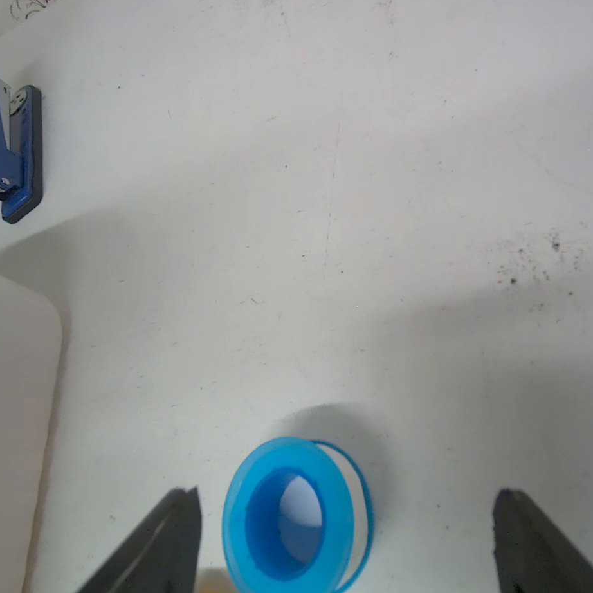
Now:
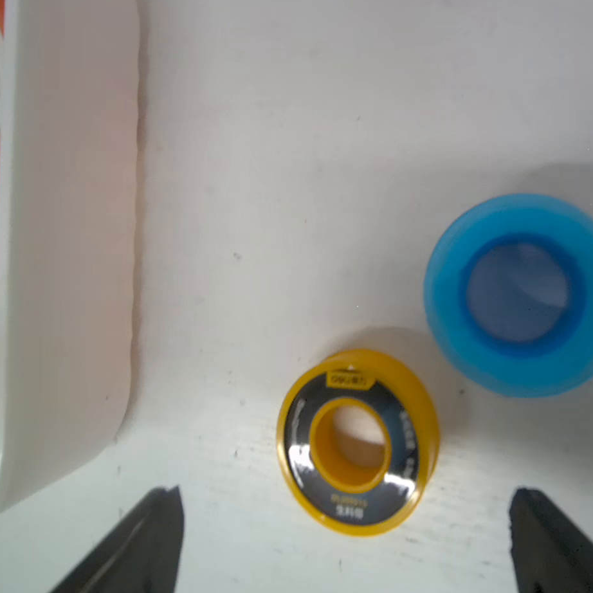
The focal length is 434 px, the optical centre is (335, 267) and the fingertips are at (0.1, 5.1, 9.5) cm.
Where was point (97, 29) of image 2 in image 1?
[18, 354]
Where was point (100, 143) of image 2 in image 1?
[9, 439]
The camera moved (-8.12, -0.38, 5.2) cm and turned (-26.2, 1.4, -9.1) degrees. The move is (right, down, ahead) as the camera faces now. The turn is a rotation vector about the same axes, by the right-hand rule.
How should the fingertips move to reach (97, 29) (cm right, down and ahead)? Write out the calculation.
Same point in image 1: (18, 354)
Lens distortion: small
With the camera's turn undone = (18, 354) rotated by (26.2, -1.4, 9.1) degrees = (-6, 96)
Parallax in x = -6 - 97 = -103 px
Pixels from centre = -6 - 335 = -341 px
Depth = (focal length * move right - pixels from centre * move ahead) / parallax = (434 * (-8.12) - (-341) * 5.2) / (-103) = (-3524.08 - (-1773.2)) / (-103) = -1750.88 / (-103) = 17.0 cm
Right of the camera ~ -9.4 cm
Down from the camera ~ -8.7 cm
Offset = (right, down, depth) - fingertips = (-9.4, -8.7, 17.0) - (0.1, 5.1, 9.5) = (-9.5, -13.8, 7.5) cm
If I closed now, would that point be between the fingertips? no
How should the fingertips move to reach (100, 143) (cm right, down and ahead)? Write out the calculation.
Same point in image 1: (9, 439)
Lens distortion: small
With the camera's turn undone = (9, 439) rotated by (26.2, -1.4, 9.1) degrees = (0, 182)
Parallax in x = 0 - 100 = -100 px
Pixels from centre = 0 - 335 = -335 px
Depth = (focal length * move right - pixels from centre * move ahead) / parallax = (434 * (-8.12) - (-335) * 5.2) / (-100) = (-3524.08 - (-1742)) / (-100) = -1782.08 / (-100) = 17.8 cm
Right of the camera ~ -9.7 cm
Down from the camera ~ -4.8 cm
Offset = (right, down, depth) - fingertips = (-9.7, -4.8, 17.8) - (0.1, 5.1, 9.5) = (-9.8, -9.9, 8.3) cm
If I closed now, would that point be between the fingertips? no
